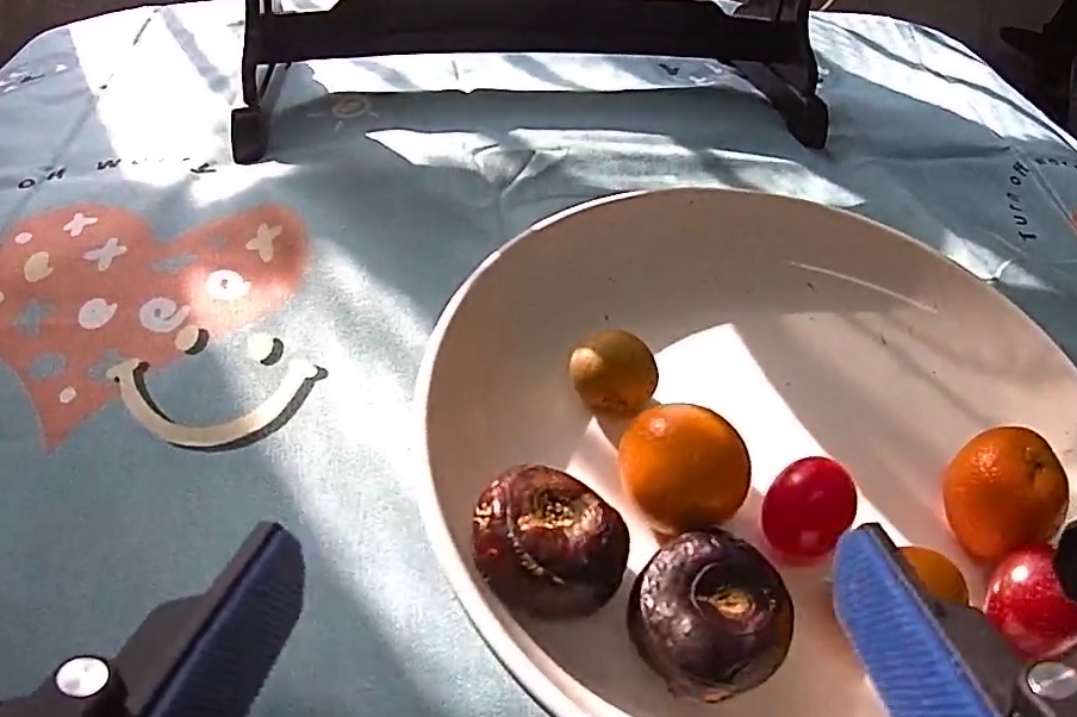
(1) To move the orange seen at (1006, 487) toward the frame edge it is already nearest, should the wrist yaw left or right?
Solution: left
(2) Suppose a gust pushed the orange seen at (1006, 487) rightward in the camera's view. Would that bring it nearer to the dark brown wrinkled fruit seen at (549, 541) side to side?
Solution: no
